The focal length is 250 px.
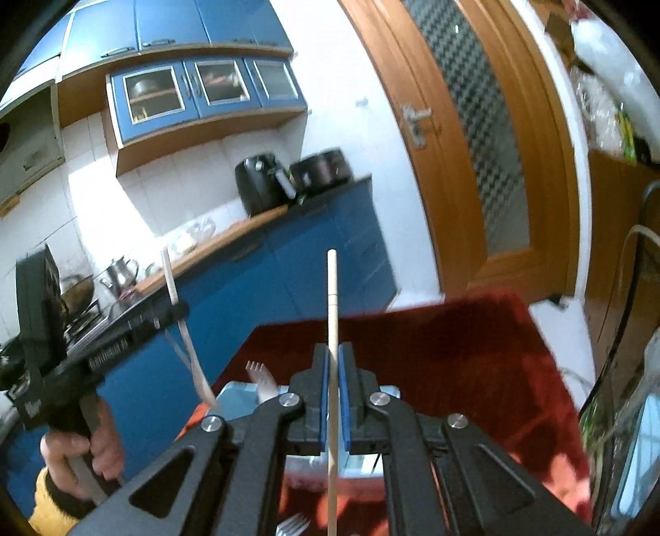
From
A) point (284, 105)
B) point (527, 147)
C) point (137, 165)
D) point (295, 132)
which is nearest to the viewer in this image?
point (527, 147)

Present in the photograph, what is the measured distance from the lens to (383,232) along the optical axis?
1498 mm

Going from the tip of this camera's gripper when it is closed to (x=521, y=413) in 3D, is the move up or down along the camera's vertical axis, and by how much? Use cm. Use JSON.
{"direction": "down", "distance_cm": 10.2}

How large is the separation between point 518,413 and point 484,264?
98.7cm

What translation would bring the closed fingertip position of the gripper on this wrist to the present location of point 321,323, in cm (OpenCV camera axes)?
(-2.0, 4.0, 39.0)

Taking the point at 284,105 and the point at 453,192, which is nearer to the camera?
the point at 453,192

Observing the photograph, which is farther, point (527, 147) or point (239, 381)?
point (527, 147)

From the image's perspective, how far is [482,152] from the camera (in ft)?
2.584

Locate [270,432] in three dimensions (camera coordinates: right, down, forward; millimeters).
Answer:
(-17, 42, 63)

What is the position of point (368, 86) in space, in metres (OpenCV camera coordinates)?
(0.195, -1.050, 1.011)

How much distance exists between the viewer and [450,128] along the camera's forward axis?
2.522ft

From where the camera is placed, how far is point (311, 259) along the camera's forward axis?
1.048 metres

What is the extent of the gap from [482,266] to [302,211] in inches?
33.34

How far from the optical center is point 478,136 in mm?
760

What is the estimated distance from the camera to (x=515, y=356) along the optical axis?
256 mm

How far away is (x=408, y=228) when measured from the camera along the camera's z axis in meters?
1.393

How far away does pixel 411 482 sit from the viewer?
0.045 meters

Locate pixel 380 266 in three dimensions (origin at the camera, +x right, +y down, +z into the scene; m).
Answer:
(0.291, -0.119, 1.480)

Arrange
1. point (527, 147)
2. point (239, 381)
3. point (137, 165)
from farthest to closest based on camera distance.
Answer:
1. point (137, 165)
2. point (527, 147)
3. point (239, 381)

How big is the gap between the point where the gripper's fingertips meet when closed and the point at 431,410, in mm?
206

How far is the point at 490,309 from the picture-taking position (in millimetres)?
356

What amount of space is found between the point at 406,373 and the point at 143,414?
0.744 metres

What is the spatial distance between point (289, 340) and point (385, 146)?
3.788 ft

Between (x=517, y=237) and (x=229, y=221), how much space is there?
57.23 inches

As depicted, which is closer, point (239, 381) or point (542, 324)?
point (239, 381)

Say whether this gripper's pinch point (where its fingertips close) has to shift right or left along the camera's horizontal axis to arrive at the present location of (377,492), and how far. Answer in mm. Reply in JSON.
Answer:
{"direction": "right", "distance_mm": 44}

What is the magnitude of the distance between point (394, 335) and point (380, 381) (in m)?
0.100
